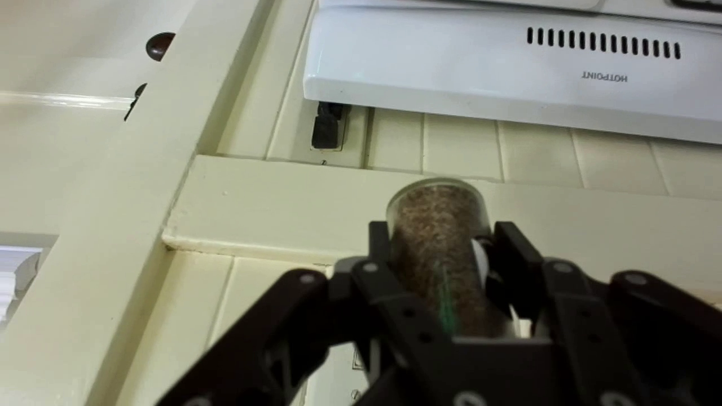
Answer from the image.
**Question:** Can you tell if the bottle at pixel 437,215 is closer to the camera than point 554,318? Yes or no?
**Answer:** No

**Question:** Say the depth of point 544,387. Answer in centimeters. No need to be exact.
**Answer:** 8cm

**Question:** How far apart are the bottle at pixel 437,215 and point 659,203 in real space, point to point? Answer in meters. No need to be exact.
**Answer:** 0.35m

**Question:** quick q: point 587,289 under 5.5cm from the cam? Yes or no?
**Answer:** No

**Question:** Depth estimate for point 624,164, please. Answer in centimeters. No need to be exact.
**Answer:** 44cm

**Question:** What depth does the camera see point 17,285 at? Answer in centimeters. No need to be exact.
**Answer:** 44cm

